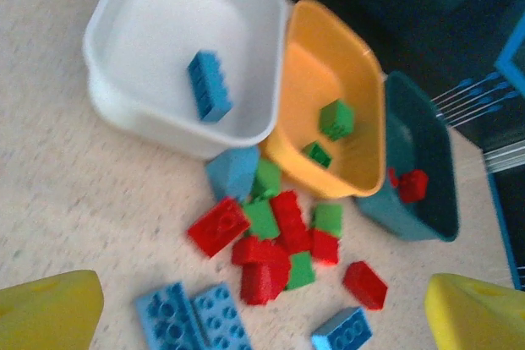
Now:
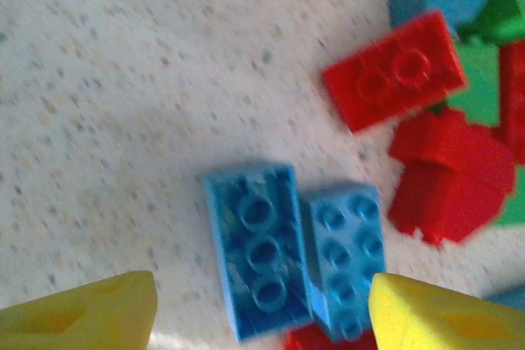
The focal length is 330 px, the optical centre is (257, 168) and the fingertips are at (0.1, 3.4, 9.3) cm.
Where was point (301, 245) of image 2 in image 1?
[194, 323]
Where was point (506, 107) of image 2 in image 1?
[280, 226]
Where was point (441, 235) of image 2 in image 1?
[266, 299]
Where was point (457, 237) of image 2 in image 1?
[273, 298]
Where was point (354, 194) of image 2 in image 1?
[217, 288]
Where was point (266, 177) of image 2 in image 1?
[168, 291]
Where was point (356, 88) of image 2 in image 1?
[205, 236]
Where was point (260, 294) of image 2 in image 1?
out of view
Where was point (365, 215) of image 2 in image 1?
[224, 298]
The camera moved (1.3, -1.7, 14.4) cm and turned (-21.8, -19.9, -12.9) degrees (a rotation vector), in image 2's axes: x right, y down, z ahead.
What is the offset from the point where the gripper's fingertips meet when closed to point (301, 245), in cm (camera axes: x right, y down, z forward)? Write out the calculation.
Same point in image 1: (194, 323)
Lens distortion: small
With the camera's turn undone = (194, 323) rotated by (21.8, 19.9, 12.9) degrees = (294, 183)
Shift in y = 183 - 245 = -62 px
Pixels from centre = 183 - 168 = 15 px
Depth = (focal length · move down - pixels from centre · move ahead) / shift = (330 · (-1.7) - 15 · 14.4) / (-62) = (-561 - 216) / (-62) = -777 / (-62) = 12.5 cm
Right of the camera = (x - centre x) · depth / focal length = (301 - 257) · 12.5 / 330 = 1.7 cm
Down from the camera = (y - centre y) · depth / focal length = (245 - 168) · 12.5 / 330 = 2.9 cm
Offset = (right, down, depth) - fingertips = (1.7, 2.9, 12.5) - (0.1, 3.4, 9.3) = (1.6, -0.5, 3.2) cm
Is that point where the fingertips would close? no
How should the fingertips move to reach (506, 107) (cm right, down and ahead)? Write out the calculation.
Same point in image 1: (280, 226)
Lens distortion: small
With the camera's turn undone = (280, 226) rotated by (21.8, 19.9, 12.9) degrees = (403, 116)
Shift in x = 403 - 506 = -103 px
Pixels from centre = 403 - 257 = 146 px
Depth = (focal length · move right - pixels from centre · move ahead) / shift = (330 · 1.3 - 146 · 14.4) / (-103) = (429 - 2102.4) / (-103) = -1673.4 / (-103) = 16.2 cm
Right of the camera ≈ 12.4 cm
Down from the camera ≈ -3.0 cm
Offset = (right, down, depth) - fingertips = (12.4, -3.0, 16.2) - (0.1, 3.4, 9.3) = (12.3, -6.4, 6.9) cm
Is that point where the fingertips would close? no
